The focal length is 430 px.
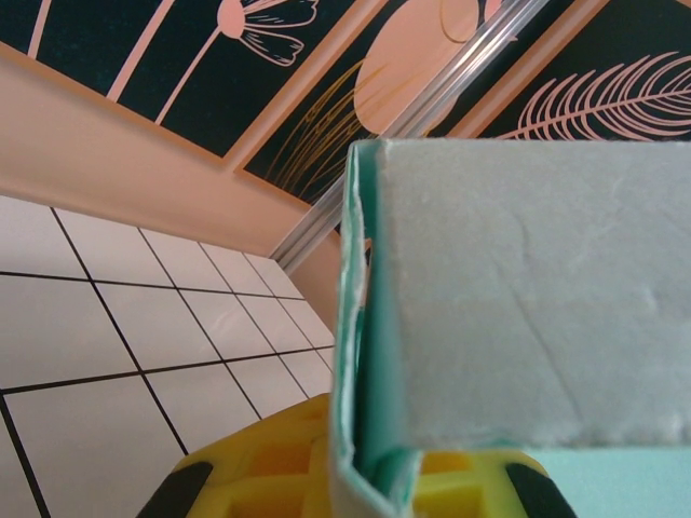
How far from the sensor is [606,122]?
639 mm

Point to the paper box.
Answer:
(540, 291)

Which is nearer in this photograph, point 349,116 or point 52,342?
point 52,342

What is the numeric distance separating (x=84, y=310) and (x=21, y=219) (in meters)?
0.104

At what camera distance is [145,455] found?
28.2 centimetres

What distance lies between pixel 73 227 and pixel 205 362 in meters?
0.181

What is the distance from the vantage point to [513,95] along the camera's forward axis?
0.692 meters

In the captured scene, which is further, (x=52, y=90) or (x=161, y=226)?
(x=161, y=226)

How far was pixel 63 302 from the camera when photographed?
0.328 metres

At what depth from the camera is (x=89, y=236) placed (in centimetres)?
41.3

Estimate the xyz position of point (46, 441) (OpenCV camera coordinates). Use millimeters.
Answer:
(-170, 103, 242)

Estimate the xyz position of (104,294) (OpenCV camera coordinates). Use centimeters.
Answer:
(-20.8, 2.8, 36.9)

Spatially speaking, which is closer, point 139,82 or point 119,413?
point 119,413

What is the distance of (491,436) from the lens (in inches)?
1.78

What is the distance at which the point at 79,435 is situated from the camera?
0.259 meters

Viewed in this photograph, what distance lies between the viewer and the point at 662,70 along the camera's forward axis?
0.609 metres

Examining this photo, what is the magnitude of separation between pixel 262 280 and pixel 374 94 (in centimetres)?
33.4

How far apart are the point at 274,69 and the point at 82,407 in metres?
0.405
